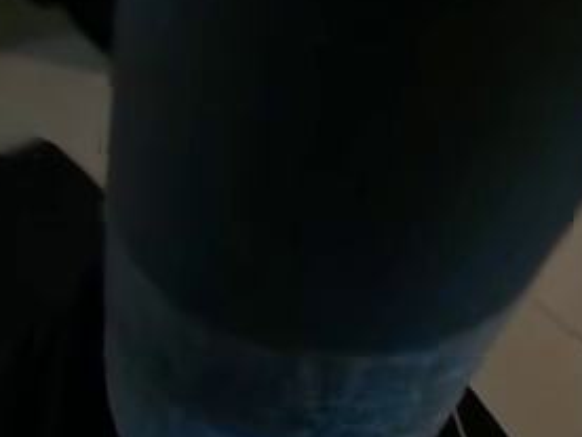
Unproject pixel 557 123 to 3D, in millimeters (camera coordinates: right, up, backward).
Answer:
(14, 5, -48)

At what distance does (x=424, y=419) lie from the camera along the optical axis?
6.3cm

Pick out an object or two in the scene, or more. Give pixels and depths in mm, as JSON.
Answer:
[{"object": "grey handle", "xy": [338, 104], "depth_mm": 45}]

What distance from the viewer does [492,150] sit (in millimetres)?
48

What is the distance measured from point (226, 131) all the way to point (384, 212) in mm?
10

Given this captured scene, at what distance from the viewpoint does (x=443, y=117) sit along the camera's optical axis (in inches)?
1.79

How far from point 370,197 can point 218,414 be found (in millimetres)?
19

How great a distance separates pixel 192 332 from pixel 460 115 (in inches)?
0.86

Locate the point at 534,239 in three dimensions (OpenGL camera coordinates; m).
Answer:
(0.015, -0.001, -0.056)

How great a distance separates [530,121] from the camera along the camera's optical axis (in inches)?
1.85

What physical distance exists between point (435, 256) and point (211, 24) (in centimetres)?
1.9

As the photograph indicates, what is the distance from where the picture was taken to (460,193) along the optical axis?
0.161 ft

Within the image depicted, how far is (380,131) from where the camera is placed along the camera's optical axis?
1.81 inches

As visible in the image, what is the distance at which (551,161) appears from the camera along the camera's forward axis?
0.050 meters

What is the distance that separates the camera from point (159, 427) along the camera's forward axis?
60 mm
